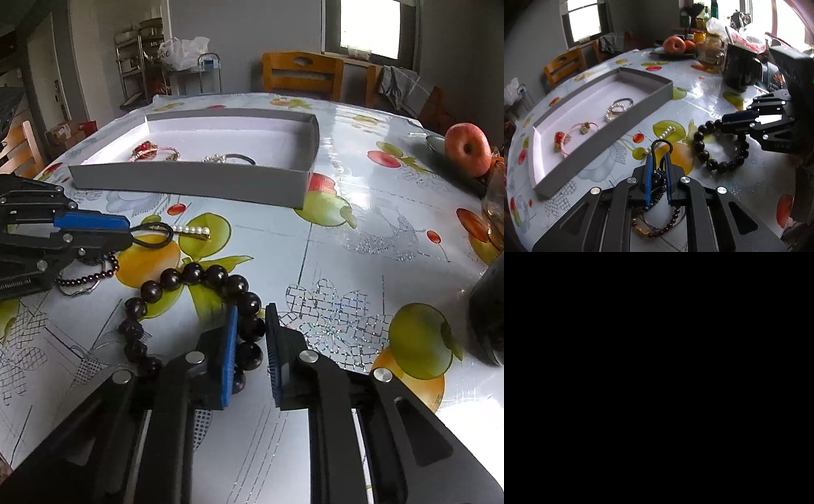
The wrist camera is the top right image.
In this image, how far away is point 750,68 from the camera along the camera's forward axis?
194 mm

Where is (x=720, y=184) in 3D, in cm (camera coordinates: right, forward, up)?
(7.2, 11.7, -6.6)

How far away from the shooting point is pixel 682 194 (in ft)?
0.228

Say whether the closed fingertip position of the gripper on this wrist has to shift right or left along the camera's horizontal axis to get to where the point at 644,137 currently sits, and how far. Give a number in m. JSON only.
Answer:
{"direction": "left", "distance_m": 0.021}

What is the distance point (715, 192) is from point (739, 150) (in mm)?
110

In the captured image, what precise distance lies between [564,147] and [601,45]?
3.624ft

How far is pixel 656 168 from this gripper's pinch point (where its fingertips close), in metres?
0.017

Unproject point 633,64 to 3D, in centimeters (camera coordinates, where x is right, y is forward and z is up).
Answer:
(-10.0, 41.3, 25.1)

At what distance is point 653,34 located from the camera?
101.0 cm

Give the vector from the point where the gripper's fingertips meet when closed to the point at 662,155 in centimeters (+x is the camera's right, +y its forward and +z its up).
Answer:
(0.4, 2.1, -0.1)

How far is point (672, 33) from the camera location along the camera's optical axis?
0.856m

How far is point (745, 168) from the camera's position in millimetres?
124

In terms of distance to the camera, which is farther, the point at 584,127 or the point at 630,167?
the point at 584,127

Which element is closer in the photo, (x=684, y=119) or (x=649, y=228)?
(x=649, y=228)

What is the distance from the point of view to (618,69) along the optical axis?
0.972 feet

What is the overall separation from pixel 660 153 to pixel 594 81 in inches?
10.06

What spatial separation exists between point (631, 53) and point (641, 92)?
46.5 centimetres

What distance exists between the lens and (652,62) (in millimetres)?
407

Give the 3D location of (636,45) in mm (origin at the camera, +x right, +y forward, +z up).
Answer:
(-246, 1038, 875)

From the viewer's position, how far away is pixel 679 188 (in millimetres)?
75

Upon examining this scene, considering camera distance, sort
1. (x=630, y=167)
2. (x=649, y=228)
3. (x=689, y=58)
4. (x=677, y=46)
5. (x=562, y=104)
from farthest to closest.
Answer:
(x=689, y=58) > (x=677, y=46) > (x=562, y=104) > (x=630, y=167) > (x=649, y=228)

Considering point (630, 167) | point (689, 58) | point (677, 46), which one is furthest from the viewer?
point (689, 58)

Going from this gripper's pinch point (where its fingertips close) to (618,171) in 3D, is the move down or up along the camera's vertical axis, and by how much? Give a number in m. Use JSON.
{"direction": "down", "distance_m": 0.020}

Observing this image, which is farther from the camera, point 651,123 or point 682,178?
point 651,123

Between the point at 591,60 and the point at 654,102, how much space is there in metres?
1.204

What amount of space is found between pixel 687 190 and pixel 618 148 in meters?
0.120

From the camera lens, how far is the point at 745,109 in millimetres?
202
